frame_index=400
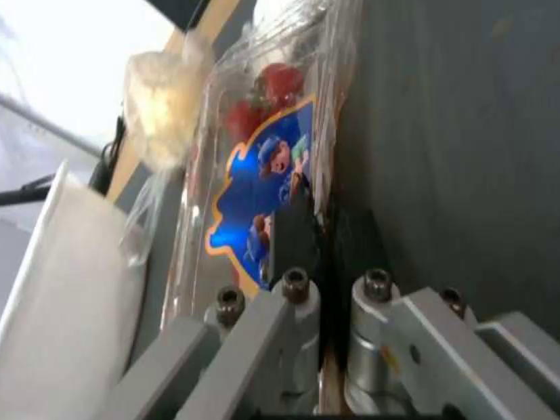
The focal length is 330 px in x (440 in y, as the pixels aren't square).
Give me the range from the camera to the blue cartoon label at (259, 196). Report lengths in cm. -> Its depth is about 15.2 cm.
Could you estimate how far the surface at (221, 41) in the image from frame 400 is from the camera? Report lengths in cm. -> About 35.2 cm.
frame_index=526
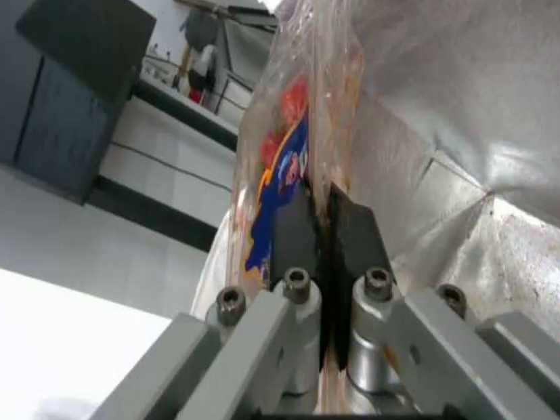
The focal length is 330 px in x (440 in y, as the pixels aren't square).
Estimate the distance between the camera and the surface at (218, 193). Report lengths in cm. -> Close to 117.6 cm.
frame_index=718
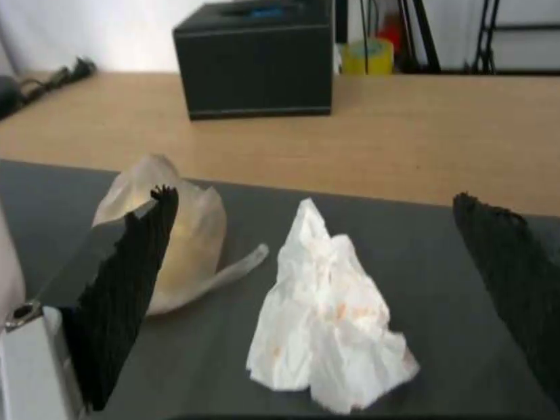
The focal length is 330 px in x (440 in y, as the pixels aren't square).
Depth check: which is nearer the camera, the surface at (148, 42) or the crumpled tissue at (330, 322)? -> Closer: the crumpled tissue at (330, 322)
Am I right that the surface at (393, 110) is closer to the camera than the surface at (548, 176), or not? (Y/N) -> N
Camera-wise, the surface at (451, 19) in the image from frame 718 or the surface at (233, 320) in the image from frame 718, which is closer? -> The closer one is the surface at (233, 320) in the image from frame 718.
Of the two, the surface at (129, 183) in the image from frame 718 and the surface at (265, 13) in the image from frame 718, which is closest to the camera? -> Should be the surface at (129, 183) in the image from frame 718.
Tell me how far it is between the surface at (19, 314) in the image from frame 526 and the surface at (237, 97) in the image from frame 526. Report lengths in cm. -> Straight line: 128.7 cm.
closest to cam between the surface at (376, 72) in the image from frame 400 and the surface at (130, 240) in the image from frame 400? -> That would be the surface at (376, 72) in the image from frame 400.
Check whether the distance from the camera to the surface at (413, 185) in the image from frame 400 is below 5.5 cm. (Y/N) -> N
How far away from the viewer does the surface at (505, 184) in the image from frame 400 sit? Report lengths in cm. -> Roughly 9.5 cm.
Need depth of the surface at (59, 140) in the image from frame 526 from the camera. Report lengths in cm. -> The depth is 67.6 cm.
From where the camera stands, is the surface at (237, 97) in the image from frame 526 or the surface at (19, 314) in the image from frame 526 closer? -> The surface at (19, 314) in the image from frame 526 is nearer.
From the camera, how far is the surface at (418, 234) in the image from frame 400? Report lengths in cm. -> I'd estimate 11.2 cm.
